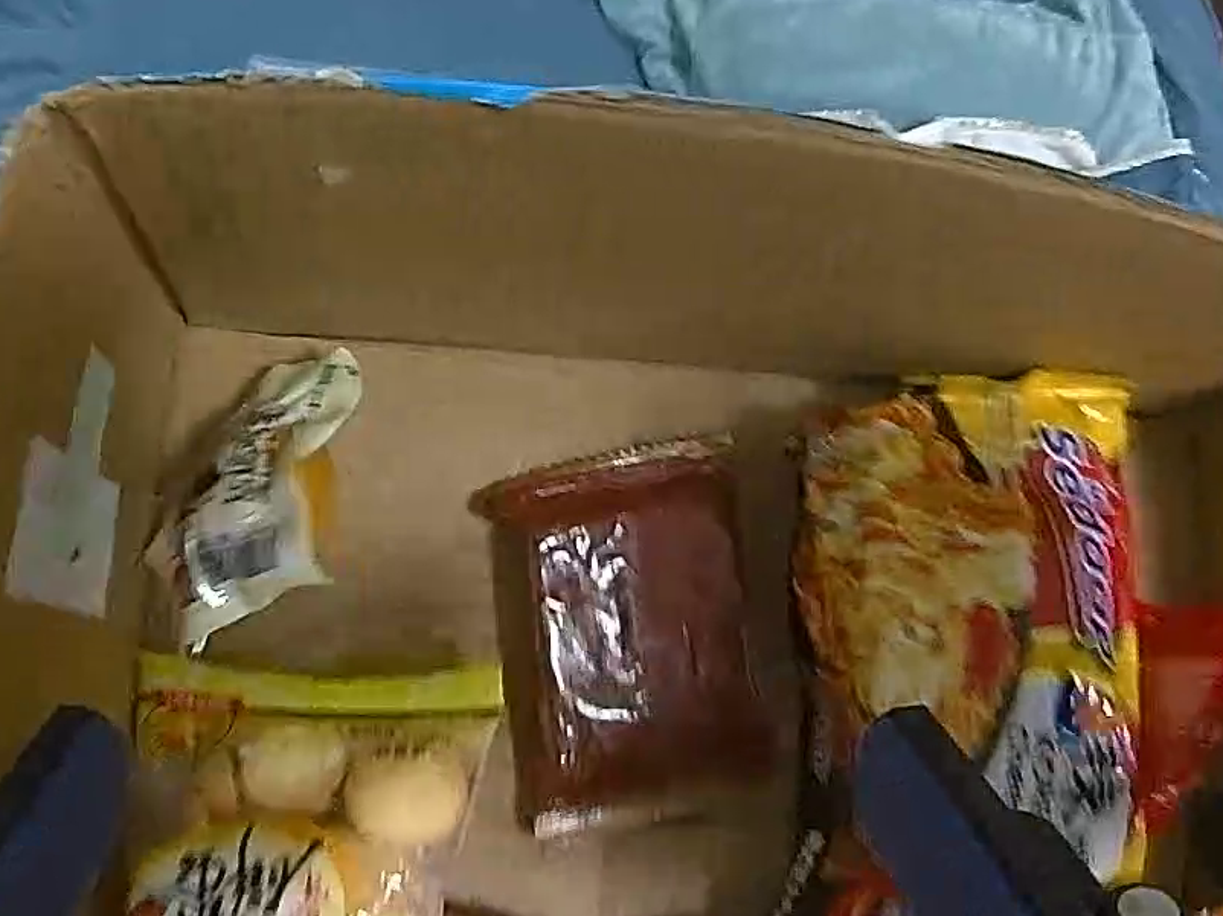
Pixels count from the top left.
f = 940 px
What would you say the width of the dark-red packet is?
Roughly 2.6 inches
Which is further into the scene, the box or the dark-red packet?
The dark-red packet
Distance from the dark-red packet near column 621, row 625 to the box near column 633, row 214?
Roughly 3.9 inches
